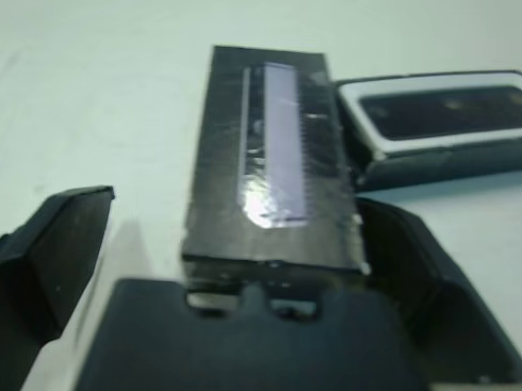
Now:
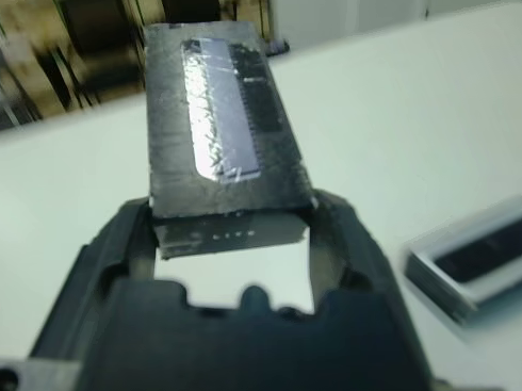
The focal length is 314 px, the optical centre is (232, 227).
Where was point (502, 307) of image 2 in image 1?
[428, 184]
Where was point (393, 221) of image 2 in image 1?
[351, 68]
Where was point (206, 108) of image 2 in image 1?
moved
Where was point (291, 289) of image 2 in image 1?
[180, 104]
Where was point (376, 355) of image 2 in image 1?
on the gripper
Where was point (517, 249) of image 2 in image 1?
[483, 115]
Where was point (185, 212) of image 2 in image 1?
moved
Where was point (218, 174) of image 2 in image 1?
moved
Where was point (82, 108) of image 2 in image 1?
out of view
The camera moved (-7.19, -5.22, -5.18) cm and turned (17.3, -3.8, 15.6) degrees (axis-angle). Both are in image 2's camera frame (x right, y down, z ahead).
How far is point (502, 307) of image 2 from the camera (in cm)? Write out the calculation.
Same point in image 1: (428, 184)
Lens distortion: small
Corrected for the turn = (428, 184) rotated by (-17.3, 3.8, -15.6) degrees = (447, 223)
Disparity in y = 223 - 307 = -84 px
Pixels from centre = 223 - 227 = -4 px
Depth = (focal length * move down - pixels from centre * move ahead) / disparity = (314 * (-5.22) - (-4) * (-5.18)) / (-84) = (-1639.08 - 20.72) / (-84) = -1659.8 / (-84) = 19.8 cm
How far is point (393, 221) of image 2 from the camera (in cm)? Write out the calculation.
Same point in image 1: (351, 68)
Lens distortion: small
Corrected for the turn = (351, 68) rotated by (-17.3, 3.8, -15.6) degrees = (329, 146)
Disparity in y = 146 - 221 = -75 px
Pixels from centre = 146 - 227 = -81 px
Depth = (focal length * move down - pixels from centre * move ahead) / disparity = (314 * (-5.22) - (-81) * (-5.18)) / (-75) = (-1639.08 - 419.58) / (-75) = -2058.66 / (-75) = 27.4 cm
